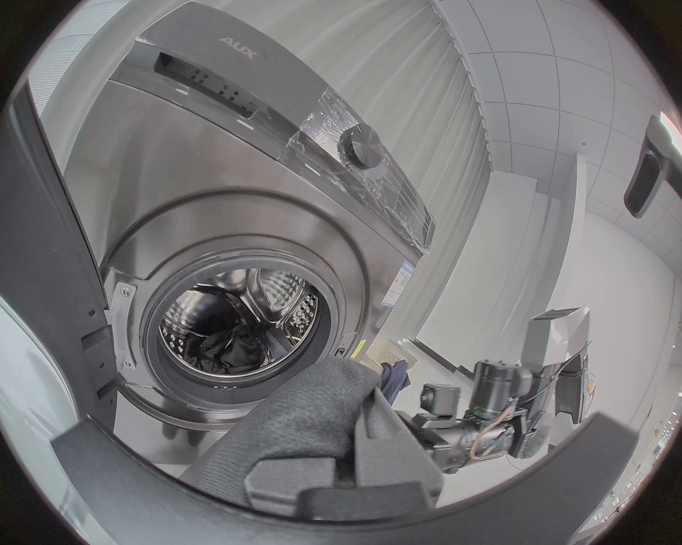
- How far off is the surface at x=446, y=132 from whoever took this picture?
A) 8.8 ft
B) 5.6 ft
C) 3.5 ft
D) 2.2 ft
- C
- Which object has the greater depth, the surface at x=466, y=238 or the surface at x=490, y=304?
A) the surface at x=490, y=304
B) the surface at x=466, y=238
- B
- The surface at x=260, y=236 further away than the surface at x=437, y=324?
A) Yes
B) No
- B
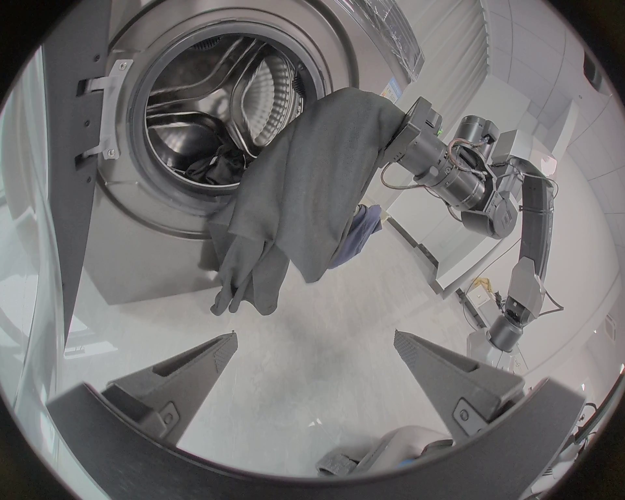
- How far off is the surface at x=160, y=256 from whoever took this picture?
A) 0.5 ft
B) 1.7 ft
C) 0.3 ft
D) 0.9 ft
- D
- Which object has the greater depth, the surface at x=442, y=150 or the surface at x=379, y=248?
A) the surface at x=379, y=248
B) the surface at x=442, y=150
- A
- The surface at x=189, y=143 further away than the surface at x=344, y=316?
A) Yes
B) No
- B
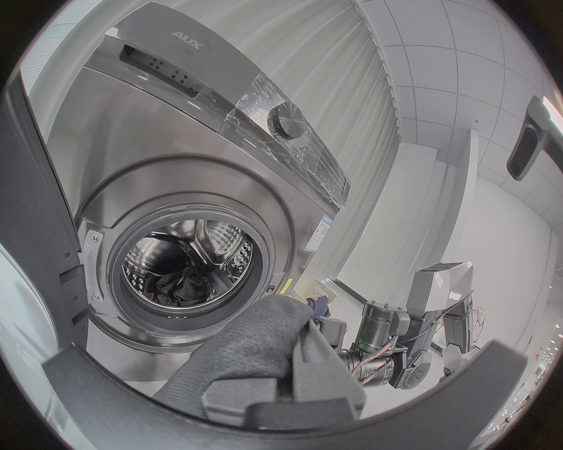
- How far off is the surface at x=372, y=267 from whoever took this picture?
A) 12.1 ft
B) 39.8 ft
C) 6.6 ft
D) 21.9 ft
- C
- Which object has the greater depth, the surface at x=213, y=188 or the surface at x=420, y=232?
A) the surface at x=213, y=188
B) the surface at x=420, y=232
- B
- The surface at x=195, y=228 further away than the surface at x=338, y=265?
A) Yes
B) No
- B
